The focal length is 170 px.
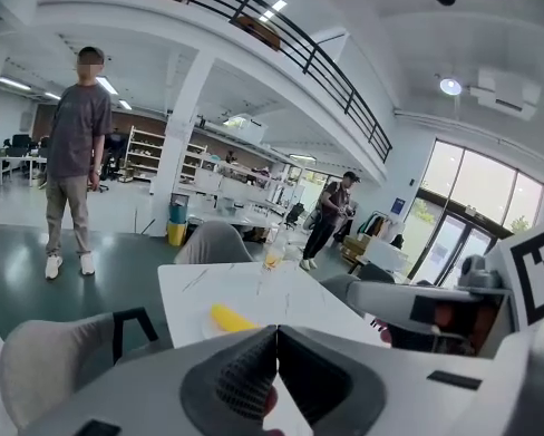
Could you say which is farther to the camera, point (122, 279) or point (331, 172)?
point (331, 172)

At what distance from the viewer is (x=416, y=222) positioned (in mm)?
3917

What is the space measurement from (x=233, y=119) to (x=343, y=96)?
7.459 feet

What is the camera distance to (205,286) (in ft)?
1.672

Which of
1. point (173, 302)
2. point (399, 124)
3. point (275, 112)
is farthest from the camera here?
point (399, 124)

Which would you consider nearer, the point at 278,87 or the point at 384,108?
the point at 278,87

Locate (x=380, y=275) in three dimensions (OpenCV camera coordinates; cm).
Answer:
(95.0, 48.1, 125.2)

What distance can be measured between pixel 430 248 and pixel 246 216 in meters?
4.878

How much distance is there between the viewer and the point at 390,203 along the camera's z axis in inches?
170.78

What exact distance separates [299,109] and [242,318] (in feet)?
9.394

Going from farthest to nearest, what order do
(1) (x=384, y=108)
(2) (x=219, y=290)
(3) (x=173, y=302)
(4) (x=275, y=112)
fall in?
(1) (x=384, y=108)
(4) (x=275, y=112)
(2) (x=219, y=290)
(3) (x=173, y=302)

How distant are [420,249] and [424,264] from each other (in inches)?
17.64

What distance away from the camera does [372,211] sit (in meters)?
4.656

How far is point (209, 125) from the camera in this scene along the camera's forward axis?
196.6 centimetres

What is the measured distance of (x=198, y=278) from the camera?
1.749 ft

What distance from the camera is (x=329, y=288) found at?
97.1 centimetres

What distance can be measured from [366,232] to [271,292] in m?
4.621

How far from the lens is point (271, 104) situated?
3.104 m

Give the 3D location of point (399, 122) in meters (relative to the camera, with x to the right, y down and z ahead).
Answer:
(3.957, -3.167, 4.316)

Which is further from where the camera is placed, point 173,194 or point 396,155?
point 396,155

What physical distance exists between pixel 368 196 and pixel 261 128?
4.023 metres

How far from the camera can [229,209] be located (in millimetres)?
2789

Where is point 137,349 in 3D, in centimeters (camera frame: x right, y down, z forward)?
(-51.2, 47.0, 41.3)
